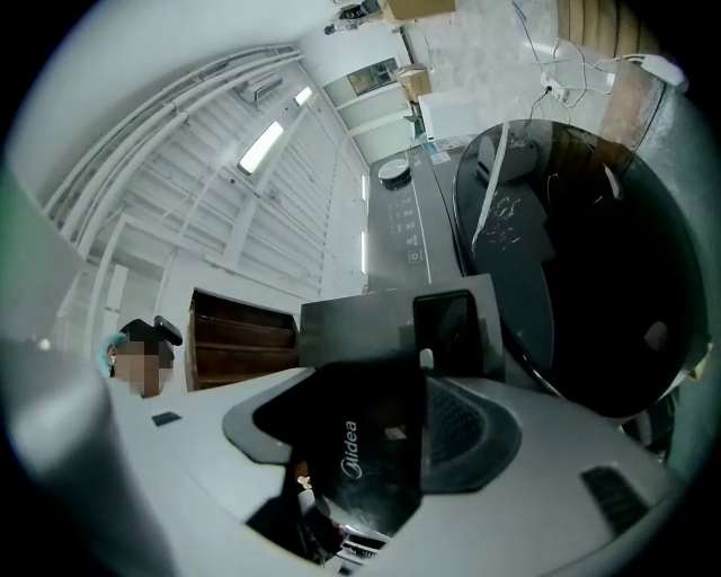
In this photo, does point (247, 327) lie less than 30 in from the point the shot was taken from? No.
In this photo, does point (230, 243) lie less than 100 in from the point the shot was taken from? Yes.
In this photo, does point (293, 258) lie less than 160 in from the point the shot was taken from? Yes.
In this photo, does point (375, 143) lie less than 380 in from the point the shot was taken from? Yes.
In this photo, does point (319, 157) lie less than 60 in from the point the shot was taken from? No.
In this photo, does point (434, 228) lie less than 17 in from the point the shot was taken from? Yes.
